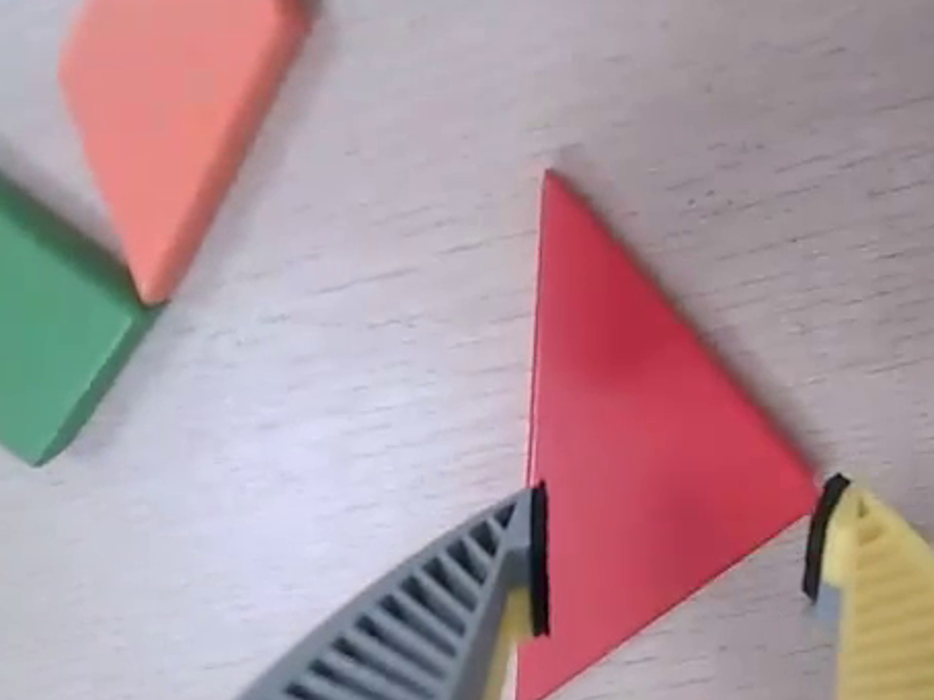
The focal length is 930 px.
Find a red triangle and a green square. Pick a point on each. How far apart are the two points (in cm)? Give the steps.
Red triangle: pixel (668, 473), depth ≈ 15.2 cm
Green square: pixel (52, 317), depth ≈ 14.2 cm
Gap across the image ≈ 9.8 cm
Depth gap = 15.2 − 14.2 = 1.0 cm
Straight-line distance = √(gap across the image² + depth gap²) = √(9.8² + 1.0²) = 9.9 cm
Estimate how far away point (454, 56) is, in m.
0.14
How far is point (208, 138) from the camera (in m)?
0.13
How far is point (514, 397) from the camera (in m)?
0.15
